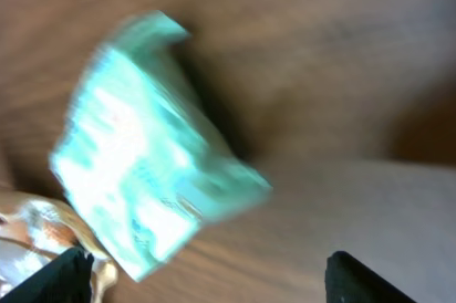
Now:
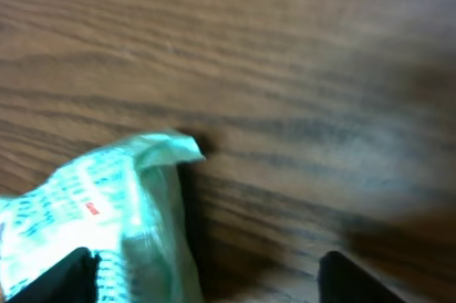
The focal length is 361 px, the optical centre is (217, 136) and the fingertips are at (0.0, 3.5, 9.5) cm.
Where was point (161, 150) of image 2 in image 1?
[149, 39]
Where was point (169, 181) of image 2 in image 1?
[167, 63]
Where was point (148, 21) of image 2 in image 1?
out of view
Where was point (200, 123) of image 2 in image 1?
[178, 9]
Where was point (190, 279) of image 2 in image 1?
[212, 138]
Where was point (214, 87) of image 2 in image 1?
out of view
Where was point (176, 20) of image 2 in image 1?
out of view
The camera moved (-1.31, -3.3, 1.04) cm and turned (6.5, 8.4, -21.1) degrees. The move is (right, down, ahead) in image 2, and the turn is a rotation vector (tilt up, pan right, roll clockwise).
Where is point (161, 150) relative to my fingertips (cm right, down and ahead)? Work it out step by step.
Match in image 1: (149, 39)
Lens distortion: small
With the camera's turn undone = (149, 39) rotated by (-6.5, -8.4, 21.1) degrees = (129, 51)
Disparity in y = 51 - 150 = -99 px
Pixels from centre = 51 - 136 = -85 px
Depth = (focal length * move down - pixels from centre * move ahead) / disparity = (361 * (-3.3) - (-85) * 1.04) / (-99) = (-1191.3 - (-88.4)) / (-99) = -1102.9 / (-99) = 11.1 cm
Right of the camera = (x - centre x) * depth / focal length = (161 - 217) * 11.1 / 361 = -1.7 cm
Down from the camera = (y - centre y) * depth / focal length = (150 - 136) * 11.1 / 361 = 0.4 cm
Offset = (right, down, depth) - fingertips = (-1.7, 0.4, 11.1) - (0.0, 3.5, 9.5) = (-1.7, -3.1, 1.6) cm
Between the fingers? no
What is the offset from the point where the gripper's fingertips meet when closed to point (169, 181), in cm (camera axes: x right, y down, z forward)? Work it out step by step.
Match in image 1: (167, 63)
Lens distortion: small
With the camera's turn undone = (167, 63) rotated by (-6.5, -8.4, 21.1) degrees = (137, 80)
Disparity in y = 80 - 181 = -101 px
Pixels from centre = 80 - 136 = -56 px
Depth = (focal length * move down - pixels from centre * move ahead) / disparity = (361 * (-3.3) - (-56) * 1.04) / (-101) = (-1191.3 - (-58.24)) / (-101) = -1133.06 / (-101) = 11.2 cm
Right of the camera = (x - centre x) * depth / focal length = (169 - 217) * 11.2 / 361 = -1.5 cm
Down from the camera = (y - centre y) * depth / focal length = (181 - 136) * 11.2 / 361 = 1.4 cm
Offset = (right, down, depth) - fingertips = (-1.5, 1.4, 11.2) - (0.0, 3.5, 9.5) = (-1.5, -2.1, 1.7) cm
Between the fingers? no
